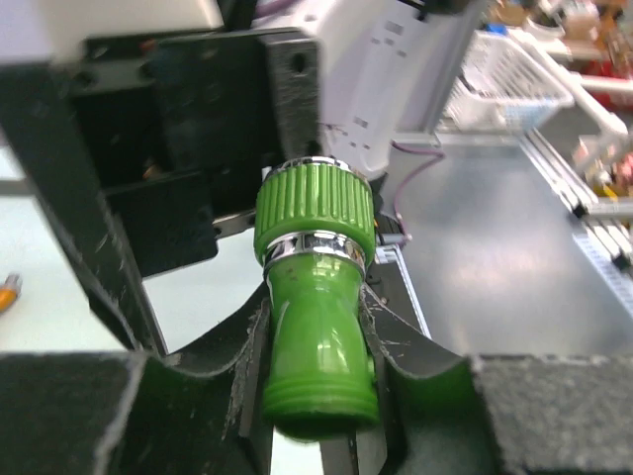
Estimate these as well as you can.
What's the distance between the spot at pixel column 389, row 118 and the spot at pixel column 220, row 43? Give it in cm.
approx. 33.8 centimetres
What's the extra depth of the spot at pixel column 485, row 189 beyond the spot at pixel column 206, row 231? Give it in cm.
approx. 57.6 centimetres
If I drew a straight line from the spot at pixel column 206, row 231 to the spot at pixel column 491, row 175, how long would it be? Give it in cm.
approx. 74.1 centimetres
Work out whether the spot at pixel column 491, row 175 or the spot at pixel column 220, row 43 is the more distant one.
the spot at pixel column 491, row 175
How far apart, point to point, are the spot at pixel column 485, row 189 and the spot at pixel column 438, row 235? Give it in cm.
approx. 18.2 centimetres
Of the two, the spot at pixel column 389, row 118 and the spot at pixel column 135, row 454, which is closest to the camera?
the spot at pixel column 135, row 454
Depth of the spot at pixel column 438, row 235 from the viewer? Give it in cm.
approx. 65.4 centimetres
